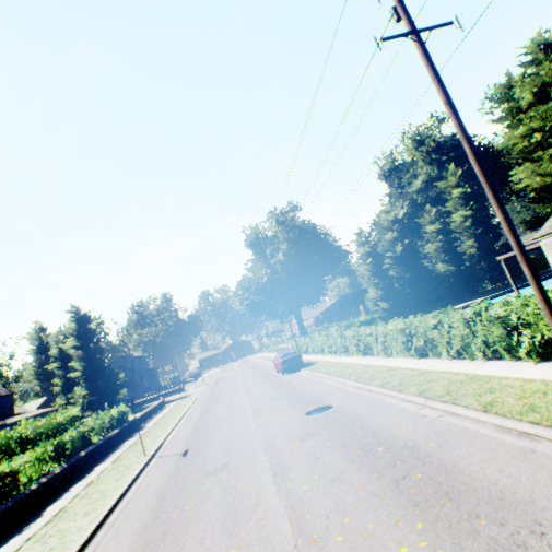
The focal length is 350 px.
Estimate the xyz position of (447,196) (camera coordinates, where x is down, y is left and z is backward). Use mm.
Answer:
(-10396, -22397, -47999)

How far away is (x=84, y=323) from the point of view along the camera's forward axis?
46.1 m

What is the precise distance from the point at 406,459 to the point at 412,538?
7.67ft

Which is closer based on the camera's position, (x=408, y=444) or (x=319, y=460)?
(x=408, y=444)

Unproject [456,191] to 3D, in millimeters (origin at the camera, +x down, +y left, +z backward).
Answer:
(-10689, -22940, -46852)

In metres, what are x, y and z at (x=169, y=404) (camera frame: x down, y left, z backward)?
(12.51, 10.31, -32.87)

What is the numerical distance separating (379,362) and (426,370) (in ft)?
16.6

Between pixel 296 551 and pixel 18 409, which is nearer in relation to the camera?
pixel 296 551

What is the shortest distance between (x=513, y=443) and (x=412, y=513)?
7.95 ft

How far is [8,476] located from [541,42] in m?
57.3

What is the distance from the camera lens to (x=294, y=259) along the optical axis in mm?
53814

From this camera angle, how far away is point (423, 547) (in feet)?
14.1

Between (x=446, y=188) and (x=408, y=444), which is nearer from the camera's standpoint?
(x=408, y=444)

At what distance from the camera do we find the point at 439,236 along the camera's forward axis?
44744 mm

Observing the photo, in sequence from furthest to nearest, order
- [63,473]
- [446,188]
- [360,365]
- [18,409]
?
[18,409]
[446,188]
[360,365]
[63,473]

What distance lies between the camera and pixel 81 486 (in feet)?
40.0

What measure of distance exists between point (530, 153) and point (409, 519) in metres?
50.8

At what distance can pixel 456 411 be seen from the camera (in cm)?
824

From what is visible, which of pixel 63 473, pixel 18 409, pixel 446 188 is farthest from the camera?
pixel 18 409

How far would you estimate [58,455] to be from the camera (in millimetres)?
14312

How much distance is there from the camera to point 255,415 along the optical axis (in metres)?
15.2

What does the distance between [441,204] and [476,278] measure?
604 inches

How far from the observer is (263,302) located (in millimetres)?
61690
